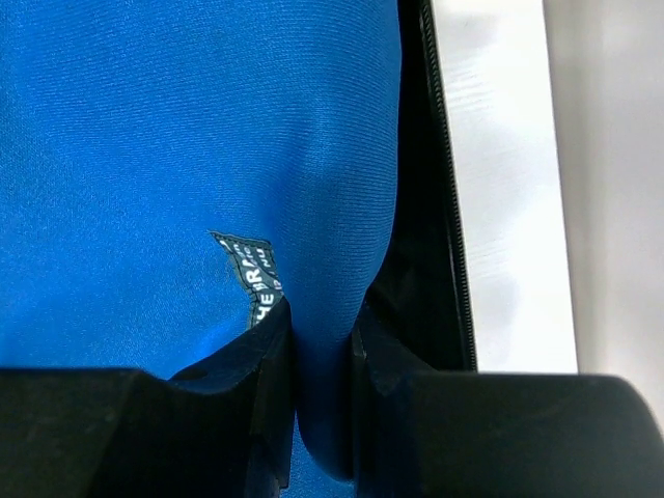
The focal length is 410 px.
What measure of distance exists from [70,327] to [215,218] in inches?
3.66

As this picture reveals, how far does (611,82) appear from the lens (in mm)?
221

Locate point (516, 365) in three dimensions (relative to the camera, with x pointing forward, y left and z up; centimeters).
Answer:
(32.4, -14.0, -9.6)

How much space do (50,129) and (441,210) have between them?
0.496ft

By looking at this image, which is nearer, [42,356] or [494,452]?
[494,452]

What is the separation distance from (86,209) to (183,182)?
47 mm

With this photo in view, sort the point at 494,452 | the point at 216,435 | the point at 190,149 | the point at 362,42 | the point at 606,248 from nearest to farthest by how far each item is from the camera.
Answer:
the point at 494,452
the point at 216,435
the point at 362,42
the point at 190,149
the point at 606,248

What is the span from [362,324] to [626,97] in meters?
0.21

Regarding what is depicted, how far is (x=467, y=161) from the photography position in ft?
0.88

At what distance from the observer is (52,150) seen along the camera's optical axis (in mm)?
155

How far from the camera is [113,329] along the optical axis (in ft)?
0.61

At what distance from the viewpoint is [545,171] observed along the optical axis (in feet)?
0.92

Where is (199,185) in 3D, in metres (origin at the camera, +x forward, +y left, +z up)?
(0.153, 0.053, 0.023)

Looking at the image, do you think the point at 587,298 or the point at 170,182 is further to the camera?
the point at 587,298

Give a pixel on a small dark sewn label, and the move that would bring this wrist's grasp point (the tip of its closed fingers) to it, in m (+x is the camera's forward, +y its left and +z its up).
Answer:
[253,277], offset (0.015, 0.029, 0.006)

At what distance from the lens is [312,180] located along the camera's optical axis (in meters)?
0.11

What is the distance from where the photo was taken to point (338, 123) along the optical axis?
11.1cm

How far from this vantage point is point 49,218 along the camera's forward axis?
165mm
